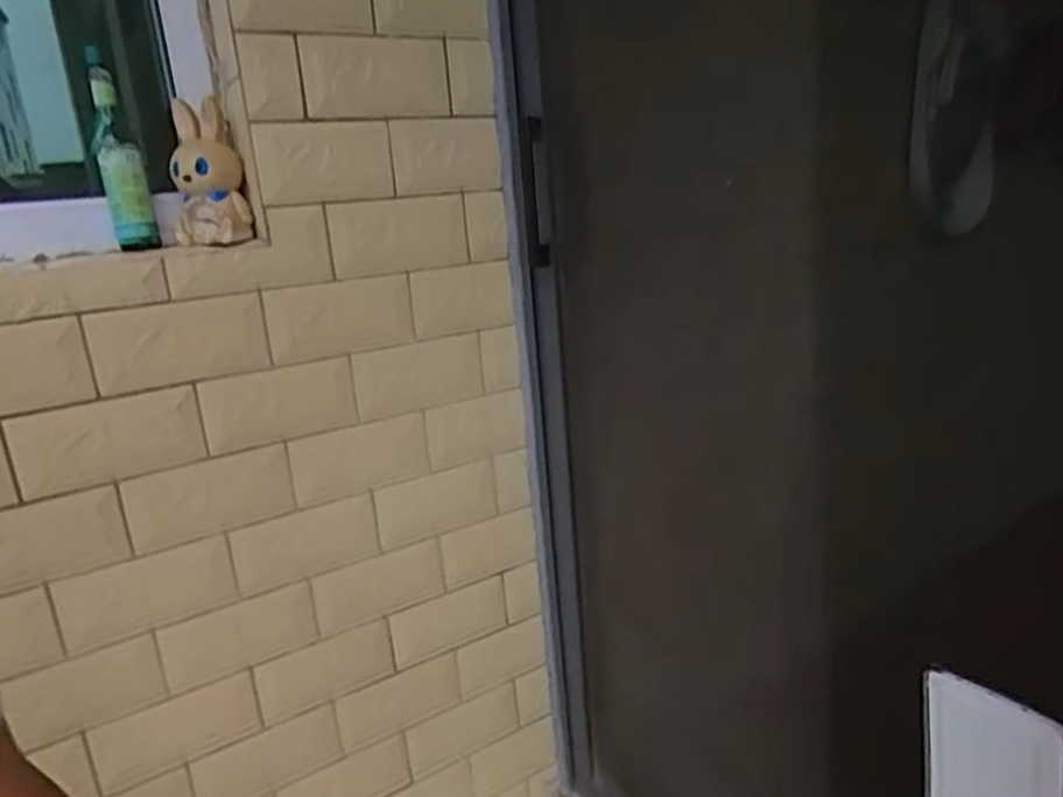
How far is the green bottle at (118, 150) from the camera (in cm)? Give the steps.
Endpoints: (86, 46), (143, 249)
True size ≈ 25.7 cm
Size in the image = sqrt((143 - 86)^2 + (249 - 46)^2) = 211 px
Focal length ≈ 740 px
Depth = focal length * true size / size in the image = 740 * 25.7 / 211 = 90.1 cm
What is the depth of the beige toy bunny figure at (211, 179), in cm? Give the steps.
Endpoints: (206, 96), (222, 245)
True size ≈ 19.0 cm
Size in the image = sqrt((222 - 206)^2 + (245 - 96)^2) = 150 px
Depth = focal length * true size / size in the image = 740 * 19.0 / 150 = 93.7 cm
